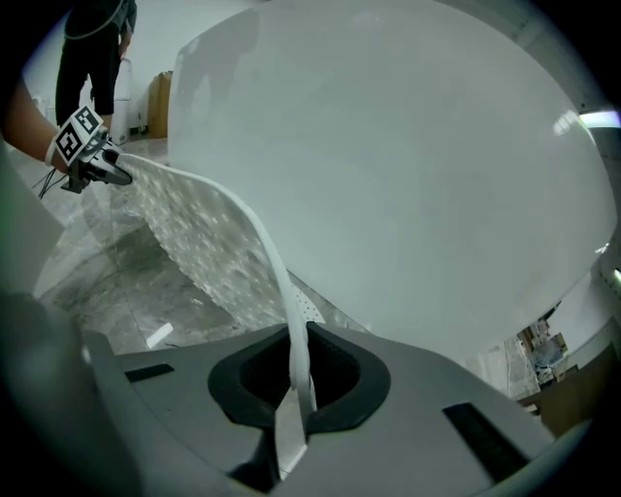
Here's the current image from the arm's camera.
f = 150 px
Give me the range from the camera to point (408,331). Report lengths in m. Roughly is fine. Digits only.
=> 0.25
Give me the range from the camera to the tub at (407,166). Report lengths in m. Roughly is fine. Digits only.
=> 0.15
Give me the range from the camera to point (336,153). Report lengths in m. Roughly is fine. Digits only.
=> 0.19
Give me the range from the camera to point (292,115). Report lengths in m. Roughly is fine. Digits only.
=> 0.19
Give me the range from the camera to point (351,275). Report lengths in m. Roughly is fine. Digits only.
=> 0.27
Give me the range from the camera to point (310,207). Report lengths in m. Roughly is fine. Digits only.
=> 0.25
